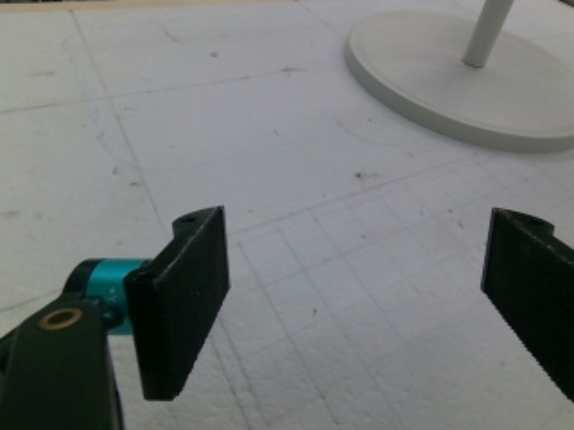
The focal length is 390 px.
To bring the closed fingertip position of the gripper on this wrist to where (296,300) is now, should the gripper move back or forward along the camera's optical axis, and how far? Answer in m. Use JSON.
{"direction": "forward", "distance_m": 0.047}

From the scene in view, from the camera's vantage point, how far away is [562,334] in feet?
0.233

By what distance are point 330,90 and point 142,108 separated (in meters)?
0.126

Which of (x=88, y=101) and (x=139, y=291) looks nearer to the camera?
(x=139, y=291)

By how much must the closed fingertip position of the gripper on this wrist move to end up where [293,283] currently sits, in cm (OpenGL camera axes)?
(-1.6, -2.2, -5.2)

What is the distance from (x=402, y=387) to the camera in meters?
0.138

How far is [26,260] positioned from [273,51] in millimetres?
229

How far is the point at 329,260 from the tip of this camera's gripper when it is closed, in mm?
63

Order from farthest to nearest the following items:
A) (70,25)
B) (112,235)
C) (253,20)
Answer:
1. (253,20)
2. (70,25)
3. (112,235)

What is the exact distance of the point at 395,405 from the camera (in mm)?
134

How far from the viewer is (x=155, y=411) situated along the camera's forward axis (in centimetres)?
12.8

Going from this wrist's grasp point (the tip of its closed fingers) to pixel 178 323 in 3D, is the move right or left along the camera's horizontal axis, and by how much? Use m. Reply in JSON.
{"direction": "left", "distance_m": 0.040}

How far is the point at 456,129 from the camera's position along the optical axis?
24.8cm

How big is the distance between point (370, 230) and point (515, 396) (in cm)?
9.1

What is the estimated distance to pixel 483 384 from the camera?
0.462ft

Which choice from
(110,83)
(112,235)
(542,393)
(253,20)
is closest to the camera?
(542,393)

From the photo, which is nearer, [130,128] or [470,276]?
[470,276]

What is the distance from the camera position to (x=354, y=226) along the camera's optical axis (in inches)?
7.47

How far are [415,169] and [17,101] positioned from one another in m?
0.231

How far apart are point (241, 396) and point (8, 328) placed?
0.085 m

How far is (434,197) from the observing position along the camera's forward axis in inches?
8.25

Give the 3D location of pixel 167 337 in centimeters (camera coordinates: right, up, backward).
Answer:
(-2.1, -2.2, -7.2)

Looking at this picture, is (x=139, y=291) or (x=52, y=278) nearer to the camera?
(x=139, y=291)

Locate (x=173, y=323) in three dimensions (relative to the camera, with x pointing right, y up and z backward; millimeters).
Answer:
(-21, -20, -74)

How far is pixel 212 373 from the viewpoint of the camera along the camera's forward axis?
0.137m

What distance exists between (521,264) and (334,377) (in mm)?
80

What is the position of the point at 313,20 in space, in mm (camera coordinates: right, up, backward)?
(25, 182, -362)
